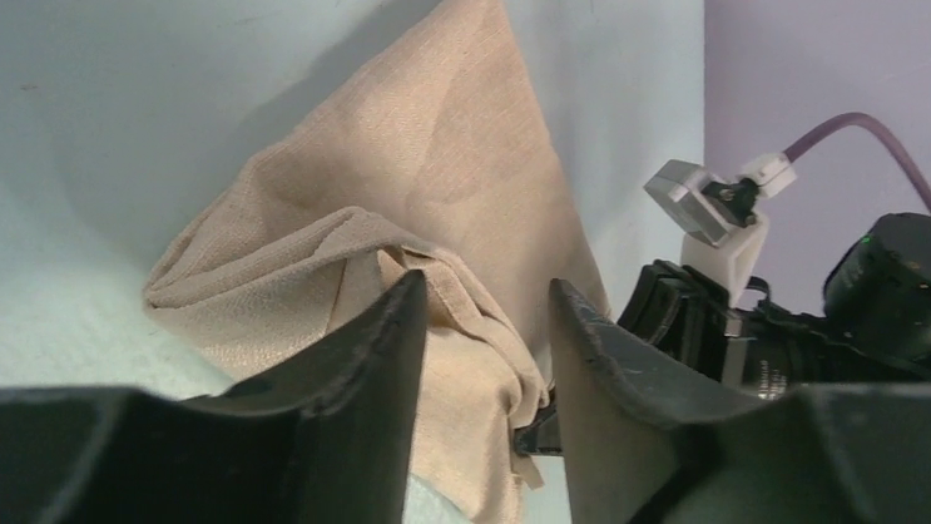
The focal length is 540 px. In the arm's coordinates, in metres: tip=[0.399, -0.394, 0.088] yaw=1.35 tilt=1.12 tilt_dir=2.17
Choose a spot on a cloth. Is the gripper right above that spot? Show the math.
Cloth: at (411, 179)
Where the gripper would land: (367, 267)
Offset right in the image: about 0.045 m
Offset up in the image: about 0.024 m
Image right, in the arm's axes = (cos(yaw), sin(yaw)) = (cos(1.35), sin(1.35)) = (0.219, 0.976)
Image up, in the arm's axes = (-sin(yaw), cos(yaw)) = (-0.976, 0.219)
Move = offset right * image right + offset up * image up = 0.045 * (0.219, 0.976) + 0.024 * (-0.976, 0.219) = (-0.014, 0.049) m
Target = tip + move = (0.399, -0.394) + (-0.014, 0.049) = (0.385, -0.345) m
Length of the move = sqrt((-0.014)^2 + 0.049^2) = 0.051 m
Lined up (within 0.02 m)? 0.051 >= 0.02, so no
